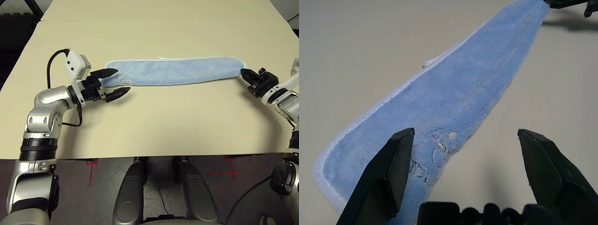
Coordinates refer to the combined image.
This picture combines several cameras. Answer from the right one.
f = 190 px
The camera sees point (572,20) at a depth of 13.9 inches.
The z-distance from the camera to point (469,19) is 14.8 inches.
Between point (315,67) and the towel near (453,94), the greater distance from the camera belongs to point (315,67).
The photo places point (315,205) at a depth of 5.9 inches.
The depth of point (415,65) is 10.8 inches.
